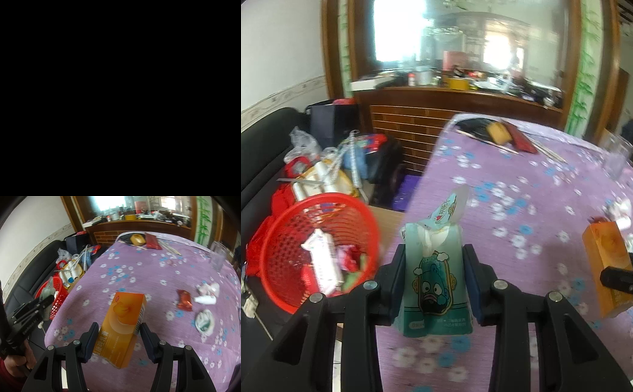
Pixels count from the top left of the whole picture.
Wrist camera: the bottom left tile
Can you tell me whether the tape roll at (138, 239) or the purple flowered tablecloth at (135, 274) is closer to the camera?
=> The purple flowered tablecloth.
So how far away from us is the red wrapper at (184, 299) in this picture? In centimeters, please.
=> 19.8 cm.
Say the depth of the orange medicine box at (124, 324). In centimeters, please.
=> 11.2 cm.
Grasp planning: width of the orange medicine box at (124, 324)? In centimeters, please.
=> 4.9 cm.
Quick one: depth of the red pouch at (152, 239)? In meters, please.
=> 0.401 m.
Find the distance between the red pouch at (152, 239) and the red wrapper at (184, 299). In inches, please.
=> 15.2 in.
